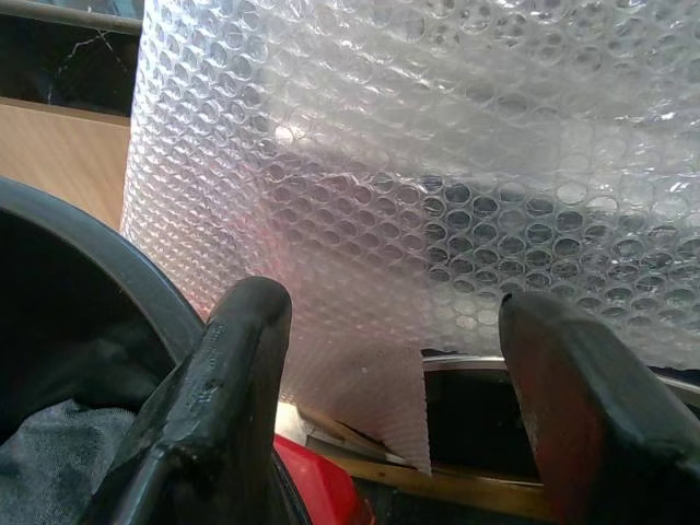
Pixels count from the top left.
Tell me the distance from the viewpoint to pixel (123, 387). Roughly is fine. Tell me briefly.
Roughly 197 mm.

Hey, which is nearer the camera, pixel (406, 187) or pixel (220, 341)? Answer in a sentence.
I'd say pixel (220, 341).

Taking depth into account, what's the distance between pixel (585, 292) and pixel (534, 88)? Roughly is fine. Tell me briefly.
Best guess: 71 mm.

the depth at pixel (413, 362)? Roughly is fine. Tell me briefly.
About 209 mm.

